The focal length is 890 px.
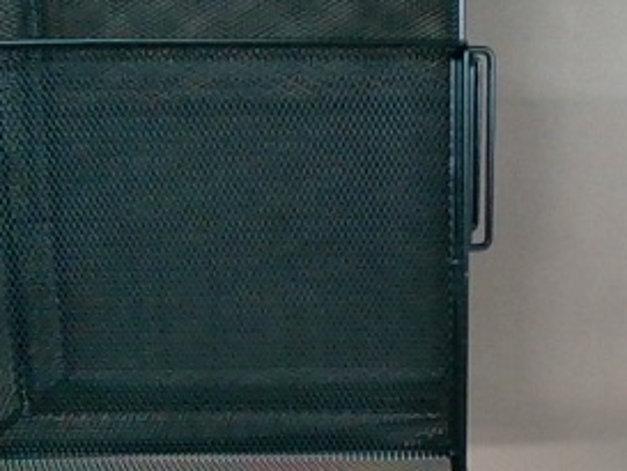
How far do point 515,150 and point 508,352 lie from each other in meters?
0.126

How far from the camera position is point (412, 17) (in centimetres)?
51.9

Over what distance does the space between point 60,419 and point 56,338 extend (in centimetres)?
6.8

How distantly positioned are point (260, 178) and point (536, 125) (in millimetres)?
166

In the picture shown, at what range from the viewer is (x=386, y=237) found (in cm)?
53.0

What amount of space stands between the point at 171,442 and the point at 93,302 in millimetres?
142

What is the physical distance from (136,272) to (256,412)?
0.377ft

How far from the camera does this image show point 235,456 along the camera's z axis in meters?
0.431

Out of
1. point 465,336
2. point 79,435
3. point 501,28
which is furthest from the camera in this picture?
point 501,28

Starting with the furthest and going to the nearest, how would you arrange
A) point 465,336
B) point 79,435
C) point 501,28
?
point 501,28, point 79,435, point 465,336

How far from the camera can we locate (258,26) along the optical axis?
1.739ft

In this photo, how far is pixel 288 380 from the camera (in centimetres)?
54.9

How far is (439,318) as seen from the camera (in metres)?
0.533

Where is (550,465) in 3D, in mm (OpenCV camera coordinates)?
(152, 148, 552)

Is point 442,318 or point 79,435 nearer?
point 79,435

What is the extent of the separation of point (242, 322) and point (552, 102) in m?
0.228

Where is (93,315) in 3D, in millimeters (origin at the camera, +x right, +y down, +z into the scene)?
(-132, 50, 557)

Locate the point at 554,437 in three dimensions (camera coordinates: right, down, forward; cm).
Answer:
(15.4, 12.9, 54.9)

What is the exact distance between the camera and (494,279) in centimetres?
53.9

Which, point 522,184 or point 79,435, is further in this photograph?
point 522,184

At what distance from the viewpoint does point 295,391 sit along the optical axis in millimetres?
545

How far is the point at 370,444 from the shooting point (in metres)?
0.437
